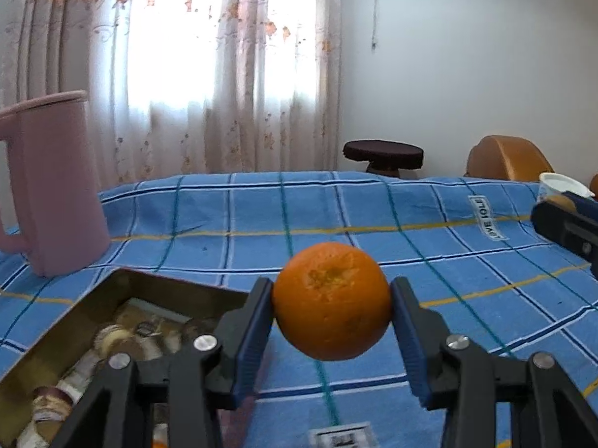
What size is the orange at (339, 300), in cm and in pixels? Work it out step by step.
Real size ~ 4.2 cm
Edge pixels: (275, 312), (389, 291)
Size in the image = sqrt((389 - 275)**2 + (312 - 291)**2) = 116 px
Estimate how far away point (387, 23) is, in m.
2.224
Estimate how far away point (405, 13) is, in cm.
213.7
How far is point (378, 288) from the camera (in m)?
0.105
